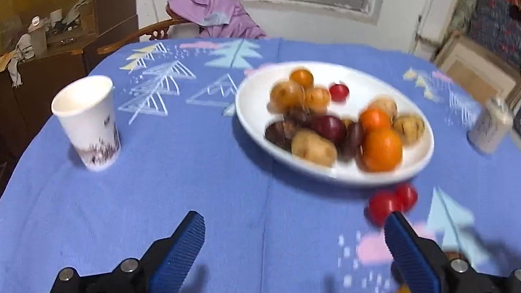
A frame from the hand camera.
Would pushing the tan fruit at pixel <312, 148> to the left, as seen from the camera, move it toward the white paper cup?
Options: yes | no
yes
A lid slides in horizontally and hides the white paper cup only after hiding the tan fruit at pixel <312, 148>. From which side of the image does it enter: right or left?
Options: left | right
right
